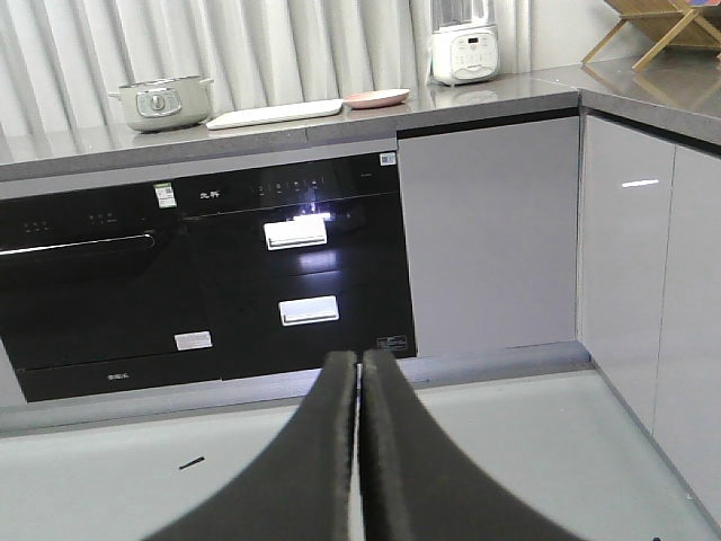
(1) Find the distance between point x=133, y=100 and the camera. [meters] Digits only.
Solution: 1.59
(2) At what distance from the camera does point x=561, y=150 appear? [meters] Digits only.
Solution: 1.43
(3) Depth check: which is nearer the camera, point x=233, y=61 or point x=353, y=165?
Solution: point x=353, y=165
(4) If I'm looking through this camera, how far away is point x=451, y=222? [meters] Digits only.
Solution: 1.51
